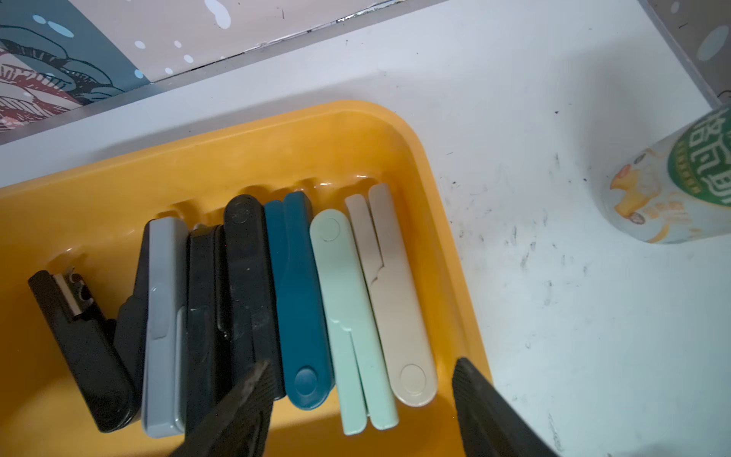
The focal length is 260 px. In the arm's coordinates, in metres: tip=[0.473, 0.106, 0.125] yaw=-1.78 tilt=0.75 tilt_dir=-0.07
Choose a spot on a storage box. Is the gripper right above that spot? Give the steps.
Storage box: at (77, 214)
Where the gripper would land: (380, 341)
Gap right in the image ≈ -0.244 m
Gap up in the image ≈ 0.085 m
Image right, in the arm's axes = (cos(yaw), sin(yaw)) = (cos(-1.78), sin(-1.78)) = (-0.208, -0.978)
Image up, in the arm's axes = (-sin(yaw), cos(yaw)) = (0.978, -0.208)
Move = gap right × image right + gap up × image up = -0.244 × (-0.208, -0.978) + 0.085 × (0.978, -0.208) = (0.134, 0.221) m
Target = tip + move = (0.473, 0.106) + (0.134, 0.221) = (0.607, 0.327) m
Length of the move = √(0.134² + 0.221²) = 0.258 m
Lined up (within 0.02 m)? 0.258 ≥ 0.02, so no
